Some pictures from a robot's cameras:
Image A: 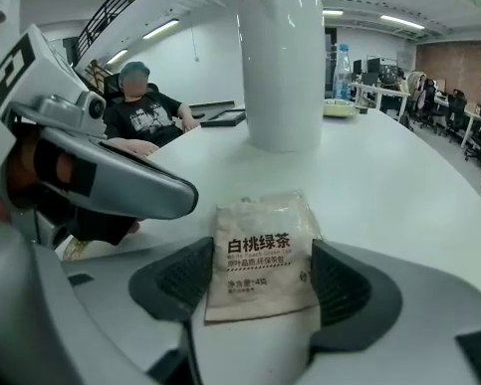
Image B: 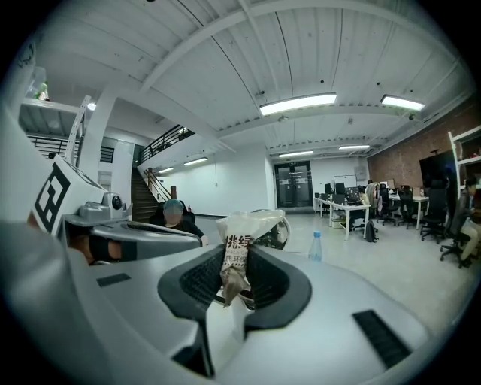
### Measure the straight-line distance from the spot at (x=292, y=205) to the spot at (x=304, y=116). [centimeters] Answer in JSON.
{"estimate_cm": 404.9}

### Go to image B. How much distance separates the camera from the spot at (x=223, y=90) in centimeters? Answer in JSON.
{"estimate_cm": 154.1}

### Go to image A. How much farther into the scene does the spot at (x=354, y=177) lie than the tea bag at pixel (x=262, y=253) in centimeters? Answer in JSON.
{"estimate_cm": 4.8}

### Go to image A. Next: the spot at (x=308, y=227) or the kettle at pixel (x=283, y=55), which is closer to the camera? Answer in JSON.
{"estimate": "spot at (x=308, y=227)"}

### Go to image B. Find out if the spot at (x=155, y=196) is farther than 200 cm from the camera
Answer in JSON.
{"estimate": true}

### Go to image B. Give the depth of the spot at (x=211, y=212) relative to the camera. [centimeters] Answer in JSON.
{"estimate_cm": 454.9}

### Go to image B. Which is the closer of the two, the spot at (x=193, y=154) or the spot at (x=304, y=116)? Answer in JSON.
{"estimate": "spot at (x=304, y=116)"}

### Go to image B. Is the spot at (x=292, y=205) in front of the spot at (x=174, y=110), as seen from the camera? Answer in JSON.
{"estimate": false}

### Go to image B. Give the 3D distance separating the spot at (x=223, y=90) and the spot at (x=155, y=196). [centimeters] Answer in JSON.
{"estimate_cm": 489.8}

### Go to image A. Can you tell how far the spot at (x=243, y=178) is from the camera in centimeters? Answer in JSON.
{"estimate_cm": 19.2}

